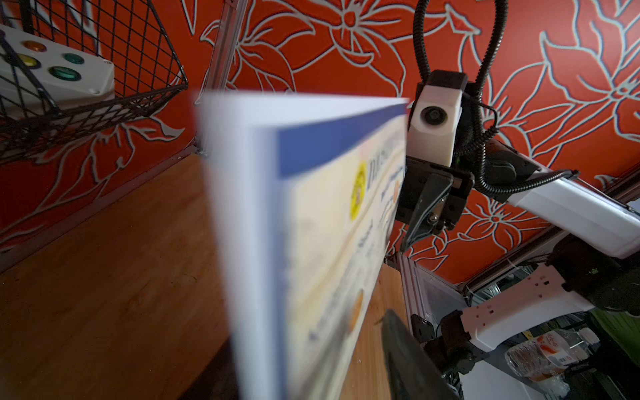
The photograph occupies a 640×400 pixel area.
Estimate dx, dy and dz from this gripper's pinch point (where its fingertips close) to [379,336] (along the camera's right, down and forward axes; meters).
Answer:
(0.130, 0.260, 0.426)

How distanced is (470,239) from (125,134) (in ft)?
3.067

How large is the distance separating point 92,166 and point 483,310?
2.552 ft

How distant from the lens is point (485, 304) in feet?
1.515

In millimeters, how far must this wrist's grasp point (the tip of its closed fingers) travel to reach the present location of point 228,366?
41

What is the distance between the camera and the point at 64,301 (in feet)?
0.999

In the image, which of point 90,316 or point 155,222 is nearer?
point 90,316

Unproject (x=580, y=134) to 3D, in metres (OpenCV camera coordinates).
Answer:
(0.613, -0.131, 0.533)

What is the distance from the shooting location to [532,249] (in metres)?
0.679

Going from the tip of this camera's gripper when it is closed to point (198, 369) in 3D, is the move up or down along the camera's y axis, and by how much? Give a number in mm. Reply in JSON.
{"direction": "down", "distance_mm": 190}

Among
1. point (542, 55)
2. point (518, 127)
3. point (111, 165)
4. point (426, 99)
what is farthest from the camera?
point (518, 127)

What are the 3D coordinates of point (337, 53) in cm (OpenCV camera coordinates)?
(3.3, -31.1, 53.2)

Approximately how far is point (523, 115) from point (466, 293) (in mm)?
587

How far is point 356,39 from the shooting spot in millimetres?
512

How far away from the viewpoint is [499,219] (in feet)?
2.220

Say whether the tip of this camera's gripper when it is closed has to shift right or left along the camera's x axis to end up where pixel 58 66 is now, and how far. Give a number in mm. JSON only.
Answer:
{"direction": "left", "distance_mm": 204}

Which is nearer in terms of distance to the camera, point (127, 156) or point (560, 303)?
point (560, 303)

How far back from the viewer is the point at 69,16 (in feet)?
0.833

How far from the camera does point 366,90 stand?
0.561 m

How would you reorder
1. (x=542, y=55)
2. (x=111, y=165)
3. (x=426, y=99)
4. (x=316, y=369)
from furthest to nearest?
(x=542, y=55)
(x=111, y=165)
(x=426, y=99)
(x=316, y=369)

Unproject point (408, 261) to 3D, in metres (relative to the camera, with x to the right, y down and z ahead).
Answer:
(0.302, 0.225, 0.797)

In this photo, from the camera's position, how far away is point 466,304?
2.603ft

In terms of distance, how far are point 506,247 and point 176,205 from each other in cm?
95.0

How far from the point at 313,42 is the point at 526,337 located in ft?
3.482

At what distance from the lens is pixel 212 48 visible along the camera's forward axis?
530 millimetres

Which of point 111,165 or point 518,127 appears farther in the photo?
point 518,127

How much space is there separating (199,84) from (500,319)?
80.8 cm
